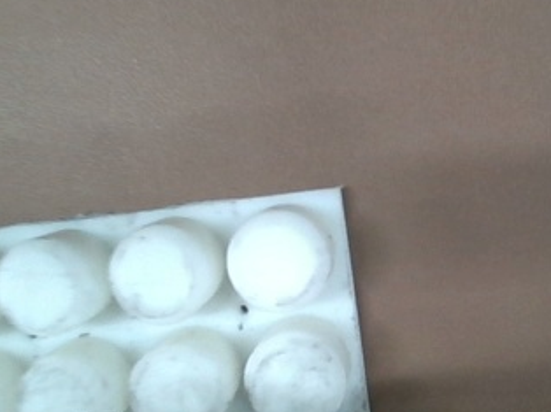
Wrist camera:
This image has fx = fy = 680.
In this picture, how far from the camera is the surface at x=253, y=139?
196 millimetres.

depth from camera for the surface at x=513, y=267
186 millimetres.

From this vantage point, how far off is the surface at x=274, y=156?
196 millimetres.

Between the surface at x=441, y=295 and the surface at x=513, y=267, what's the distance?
22 millimetres.

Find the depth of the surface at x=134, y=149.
203 millimetres.

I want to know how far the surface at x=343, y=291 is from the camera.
191 millimetres.

